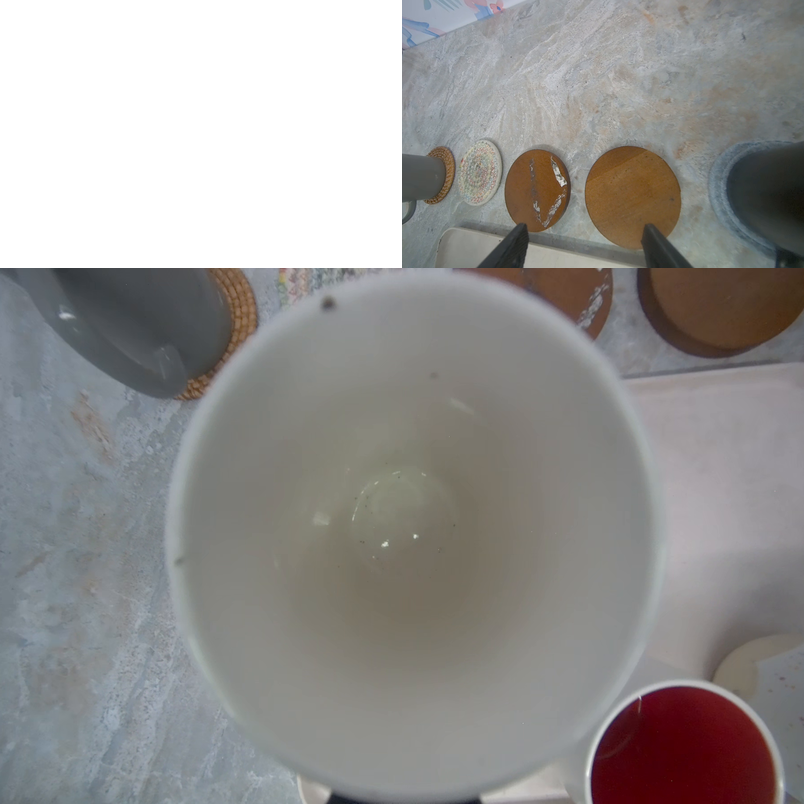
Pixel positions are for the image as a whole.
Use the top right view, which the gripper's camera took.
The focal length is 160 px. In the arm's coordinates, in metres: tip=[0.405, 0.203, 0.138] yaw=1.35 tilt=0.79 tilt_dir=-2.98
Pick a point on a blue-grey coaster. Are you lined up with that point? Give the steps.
Blue-grey coaster: at (723, 175)
Spot straight below the gripper: (615, 207)
Offset right in the image ~ 0.112 m
Offset up in the image ~ 0.032 m
Image right, in the arm's axes = (cos(yaw), sin(yaw)) = (cos(1.35), sin(1.35)) = (0.219, 0.976)
Image up, in the arm's axes = (-sin(yaw), cos(yaw)) = (-0.976, 0.219)
Move = offset right * image right + offset up * image up = 0.112 * (0.219, 0.976) + 0.032 * (-0.976, 0.219) = (-0.007, 0.116) m
Target = tip + move = (0.405, 0.203) + (-0.007, 0.116) = (0.398, 0.319) m
Length of the move = sqrt((-0.007)**2 + 0.116**2) = 0.116 m
Lined up (within 0.02 m)? 0.116 >= 0.02, so no
